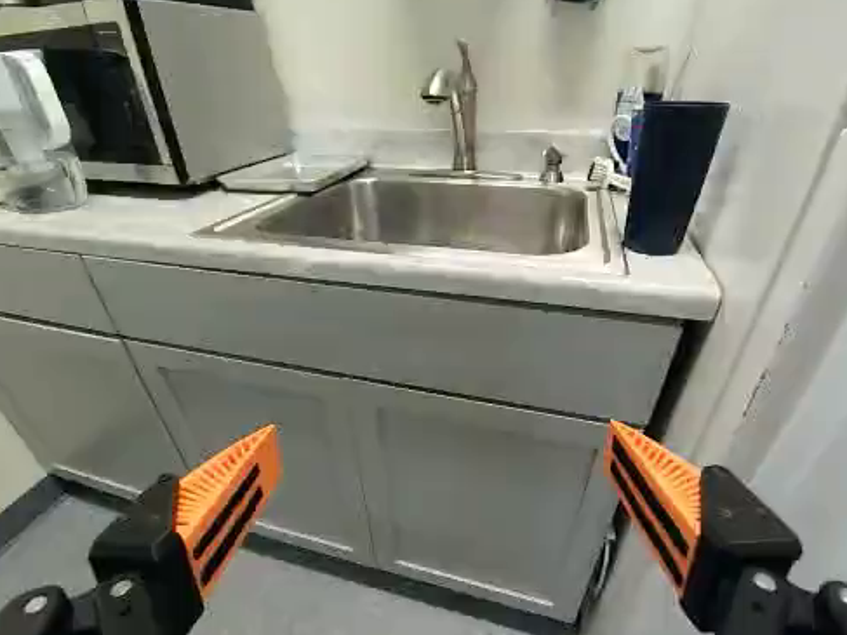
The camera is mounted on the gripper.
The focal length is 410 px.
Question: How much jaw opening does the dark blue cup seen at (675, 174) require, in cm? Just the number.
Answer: 7.7

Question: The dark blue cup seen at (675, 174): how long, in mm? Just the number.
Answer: 171

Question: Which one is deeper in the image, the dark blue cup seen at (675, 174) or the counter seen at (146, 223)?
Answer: counter

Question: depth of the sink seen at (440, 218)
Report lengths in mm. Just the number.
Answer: 935

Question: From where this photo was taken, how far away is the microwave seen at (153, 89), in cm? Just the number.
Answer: 70.6

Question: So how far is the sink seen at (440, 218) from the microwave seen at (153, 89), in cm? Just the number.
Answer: 57.1

